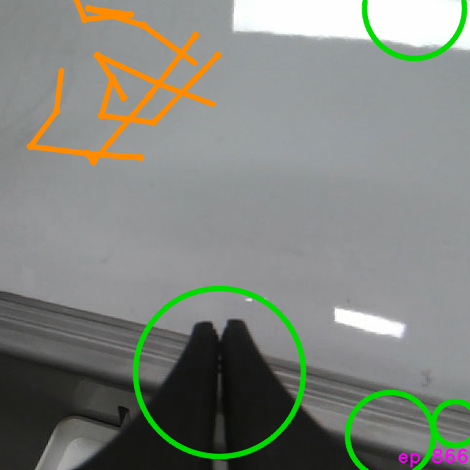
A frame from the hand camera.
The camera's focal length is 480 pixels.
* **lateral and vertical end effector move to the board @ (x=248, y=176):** Right 10 millimeters and up 27 millimeters.
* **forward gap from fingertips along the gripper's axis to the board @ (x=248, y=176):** 67 millimeters.
